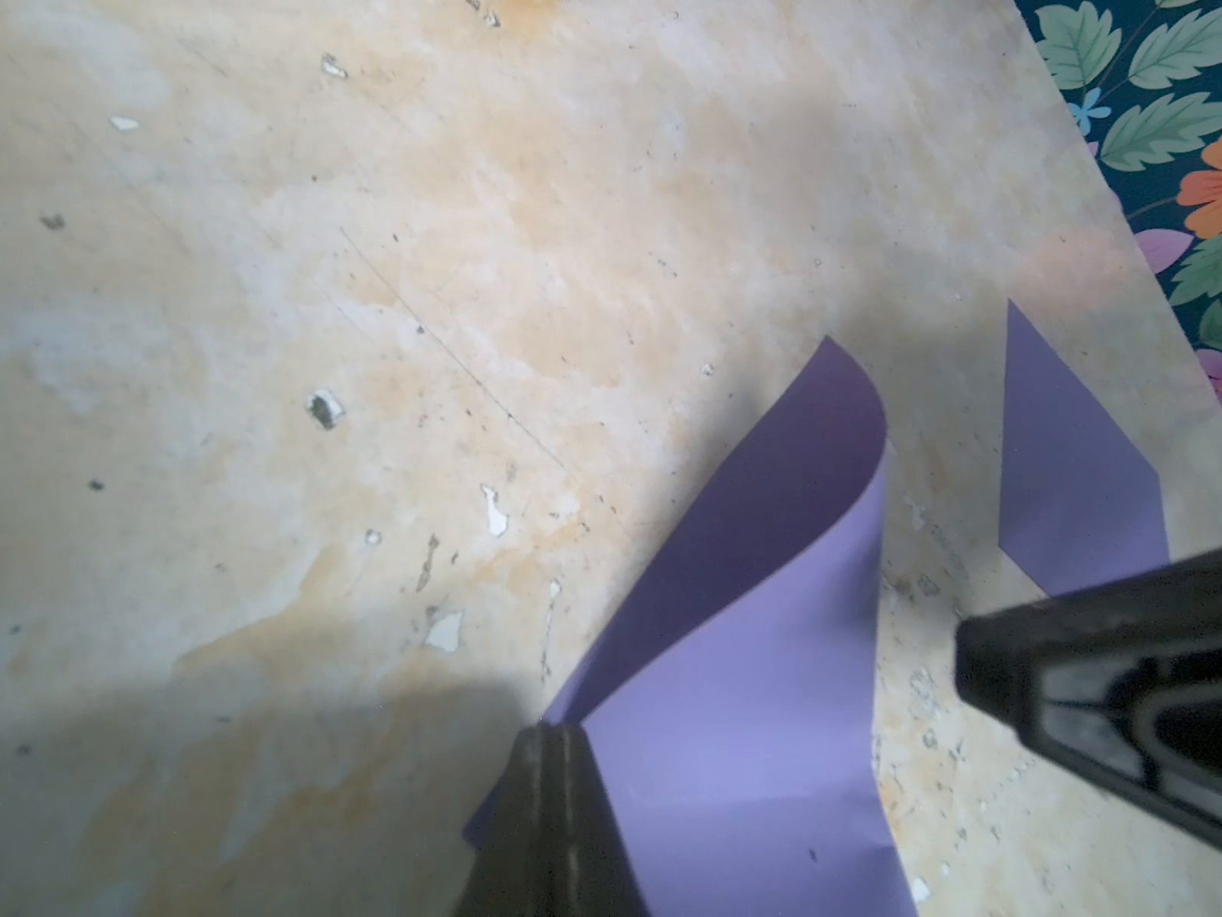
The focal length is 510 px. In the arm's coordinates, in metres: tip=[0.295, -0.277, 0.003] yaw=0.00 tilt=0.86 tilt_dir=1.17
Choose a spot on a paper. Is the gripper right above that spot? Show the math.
Paper: pixel (1083, 533)
Where the gripper would land: (560, 749)
Gap right in the picture ≈ 0.229 m
Gap up in the picture ≈ 0.054 m
Picture right, in the arm's axes = (cos(yaw), sin(yaw)) = (cos(0.00), sin(0.00)) = (1.000, 0.000)
Picture up, in the arm's axes = (-sin(yaw), cos(yaw)) = (0.000, 1.000)
Move = gap right * picture right + gap up * picture up = 0.229 * (1.000, 0.000) + 0.054 * (0.000, 1.000) = (0.229, 0.054) m
Target = tip + move = (0.295, -0.277) + (0.229, 0.054) = (0.524, -0.223) m
Length of the move = sqrt(0.229^2 + 0.054^2) = 0.235 m
Lined up (within 0.02 m)? 0.235 >= 0.02, so no
